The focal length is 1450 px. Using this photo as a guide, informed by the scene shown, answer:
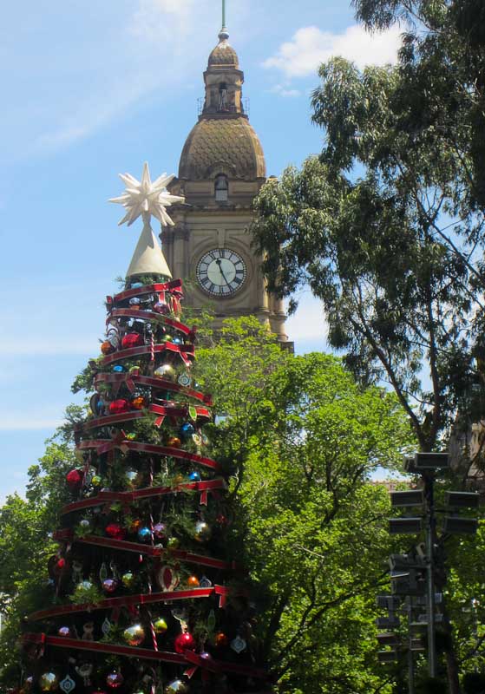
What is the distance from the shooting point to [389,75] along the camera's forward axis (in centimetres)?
3956

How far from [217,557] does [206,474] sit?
195cm

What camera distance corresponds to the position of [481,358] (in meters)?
34.9

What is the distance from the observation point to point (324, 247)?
39.6m

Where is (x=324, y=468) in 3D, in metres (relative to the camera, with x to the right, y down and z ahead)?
(2.42, 3.58, 42.41)

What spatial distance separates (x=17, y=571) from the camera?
45.2 metres

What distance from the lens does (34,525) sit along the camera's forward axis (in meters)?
46.3

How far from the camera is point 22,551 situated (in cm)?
4525

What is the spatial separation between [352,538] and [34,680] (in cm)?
1127

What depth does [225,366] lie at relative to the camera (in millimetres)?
43875

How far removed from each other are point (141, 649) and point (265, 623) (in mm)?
9107

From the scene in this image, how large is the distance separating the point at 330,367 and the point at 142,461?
45.9 ft

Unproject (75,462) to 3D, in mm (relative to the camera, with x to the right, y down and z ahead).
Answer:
(-4612, 3190, 39812)

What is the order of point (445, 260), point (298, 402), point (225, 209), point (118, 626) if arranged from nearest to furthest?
point (118, 626)
point (445, 260)
point (298, 402)
point (225, 209)

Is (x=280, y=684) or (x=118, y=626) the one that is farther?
(x=280, y=684)

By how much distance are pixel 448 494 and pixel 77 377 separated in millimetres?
23561

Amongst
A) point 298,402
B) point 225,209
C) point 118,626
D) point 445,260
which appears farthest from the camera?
point 225,209

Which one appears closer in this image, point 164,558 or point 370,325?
point 164,558

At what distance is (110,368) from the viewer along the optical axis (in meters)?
34.4

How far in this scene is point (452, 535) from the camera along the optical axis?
3888 centimetres

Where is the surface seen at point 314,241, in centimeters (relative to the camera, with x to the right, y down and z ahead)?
(197, -289, 3956)

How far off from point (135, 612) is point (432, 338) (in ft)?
36.5

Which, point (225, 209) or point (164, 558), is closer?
point (164, 558)
